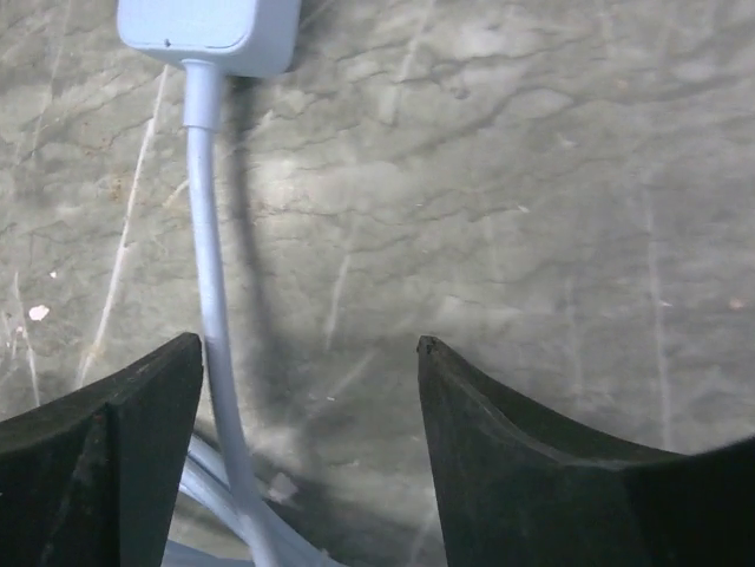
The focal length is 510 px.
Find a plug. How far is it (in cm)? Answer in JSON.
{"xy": [236, 34], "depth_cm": 12.7}
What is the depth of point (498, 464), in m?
0.08
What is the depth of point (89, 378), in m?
0.18
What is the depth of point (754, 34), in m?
0.13
